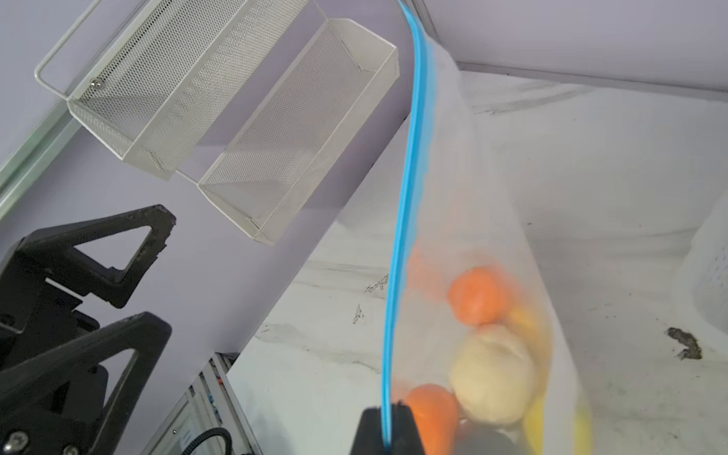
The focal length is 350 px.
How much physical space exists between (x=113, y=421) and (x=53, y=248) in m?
0.120

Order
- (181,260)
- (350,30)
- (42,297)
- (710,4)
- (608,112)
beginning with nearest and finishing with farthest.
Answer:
(42,297), (710,4), (608,112), (350,30), (181,260)

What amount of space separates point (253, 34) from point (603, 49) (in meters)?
0.475

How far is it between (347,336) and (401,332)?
0.470 metres

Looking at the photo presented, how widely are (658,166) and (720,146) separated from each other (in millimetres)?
59

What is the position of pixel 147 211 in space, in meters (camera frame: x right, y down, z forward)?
(-0.139, -0.009, 0.234)

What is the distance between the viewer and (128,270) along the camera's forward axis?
0.248 m

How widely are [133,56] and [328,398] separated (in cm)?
49.2

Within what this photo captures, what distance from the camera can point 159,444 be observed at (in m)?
0.674

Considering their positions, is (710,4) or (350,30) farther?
(350,30)

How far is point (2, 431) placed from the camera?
0.144 m

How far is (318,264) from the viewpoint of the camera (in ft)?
2.152

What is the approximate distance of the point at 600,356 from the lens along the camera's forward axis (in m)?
0.353

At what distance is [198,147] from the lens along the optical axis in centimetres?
53.1

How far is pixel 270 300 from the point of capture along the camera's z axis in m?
0.721

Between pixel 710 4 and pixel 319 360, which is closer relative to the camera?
pixel 710 4

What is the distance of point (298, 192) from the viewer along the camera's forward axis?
494 mm

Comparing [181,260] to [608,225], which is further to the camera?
[181,260]

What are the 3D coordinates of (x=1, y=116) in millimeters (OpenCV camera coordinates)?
(-399, -115, 408)

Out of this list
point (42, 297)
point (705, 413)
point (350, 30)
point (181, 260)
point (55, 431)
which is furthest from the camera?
point (181, 260)

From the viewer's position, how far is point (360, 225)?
0.639 metres

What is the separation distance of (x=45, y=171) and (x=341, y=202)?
442 mm

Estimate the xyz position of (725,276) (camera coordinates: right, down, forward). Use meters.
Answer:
(0.301, 0.039, 0.273)
